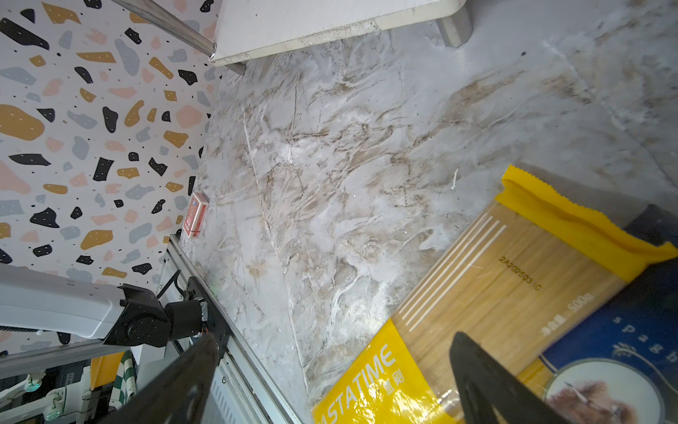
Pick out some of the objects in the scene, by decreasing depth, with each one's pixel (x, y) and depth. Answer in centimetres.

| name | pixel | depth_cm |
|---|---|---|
| red and white box | [198, 204] | 54.1 |
| yellow spaghetti package | [536, 263] | 15.3 |

